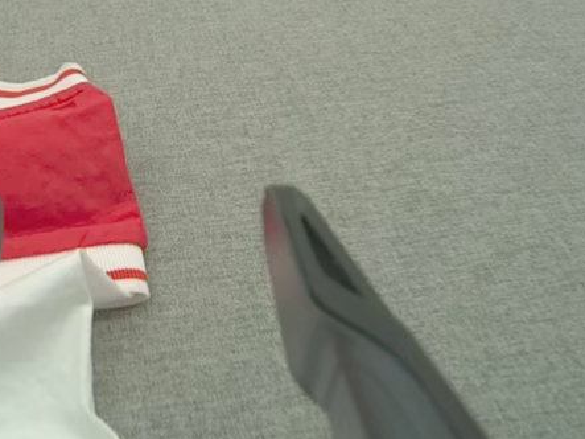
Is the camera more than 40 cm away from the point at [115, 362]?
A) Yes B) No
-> B
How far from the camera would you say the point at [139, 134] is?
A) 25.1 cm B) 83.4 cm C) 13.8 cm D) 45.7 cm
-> A
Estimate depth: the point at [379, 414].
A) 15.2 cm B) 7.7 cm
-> B
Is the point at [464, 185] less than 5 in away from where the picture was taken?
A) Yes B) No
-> B
